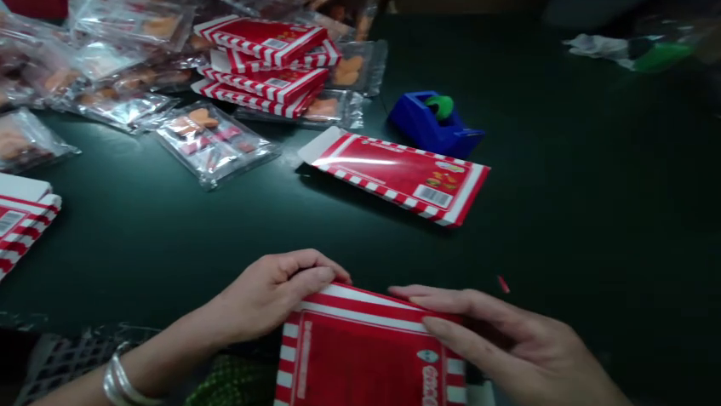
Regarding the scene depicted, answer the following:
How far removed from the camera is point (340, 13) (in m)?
0.658

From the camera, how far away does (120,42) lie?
1.228 feet

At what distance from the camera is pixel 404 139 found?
0.511 metres

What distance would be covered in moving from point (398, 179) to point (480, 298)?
0.209 meters

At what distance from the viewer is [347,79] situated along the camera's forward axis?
1.803 feet

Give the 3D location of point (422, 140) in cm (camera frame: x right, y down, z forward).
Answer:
(9.3, -13.3, 48.3)

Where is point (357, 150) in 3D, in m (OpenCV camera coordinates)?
(-0.004, -0.105, 0.424)

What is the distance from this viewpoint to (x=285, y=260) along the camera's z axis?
0.227m

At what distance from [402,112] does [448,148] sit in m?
0.115

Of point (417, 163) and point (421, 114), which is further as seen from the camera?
point (421, 114)

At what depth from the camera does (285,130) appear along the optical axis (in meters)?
0.452

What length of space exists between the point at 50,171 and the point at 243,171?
0.352 metres

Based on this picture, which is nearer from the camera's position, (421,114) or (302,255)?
(302,255)

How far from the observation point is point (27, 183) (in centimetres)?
23.6

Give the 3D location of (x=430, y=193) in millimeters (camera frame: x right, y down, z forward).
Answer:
(83, -18, 404)

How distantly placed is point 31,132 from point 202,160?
0.291 meters

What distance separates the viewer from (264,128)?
0.439 metres

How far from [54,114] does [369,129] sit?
2.027ft

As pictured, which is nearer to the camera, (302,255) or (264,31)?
(302,255)

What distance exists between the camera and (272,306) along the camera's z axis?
19.9 cm

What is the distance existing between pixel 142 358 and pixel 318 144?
37.6 cm
